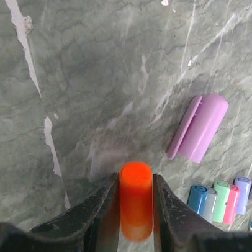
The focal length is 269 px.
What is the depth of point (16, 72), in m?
0.107
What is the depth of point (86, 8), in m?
0.113
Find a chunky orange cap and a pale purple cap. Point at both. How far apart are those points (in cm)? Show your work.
Chunky orange cap: at (135, 208), depth ≈ 13.2 cm
Pale purple cap: at (198, 127), depth ≈ 14.9 cm
Offset in the image plane ≈ 5.4 cm
Depth offset = 14.9 − 13.2 = 1.7 cm
Straight-line distance = √(offset in the image plane² + depth offset²) = √(5.4² + 1.7²) = 5.7 cm
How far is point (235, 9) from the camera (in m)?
0.157
